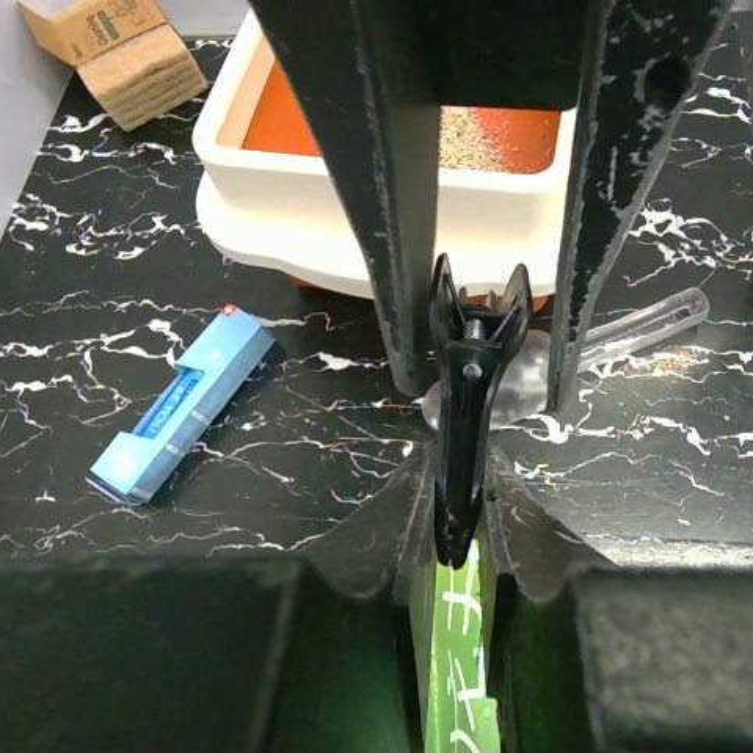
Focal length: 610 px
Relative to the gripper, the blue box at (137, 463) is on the left.
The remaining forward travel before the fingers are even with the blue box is 15.7 cm.
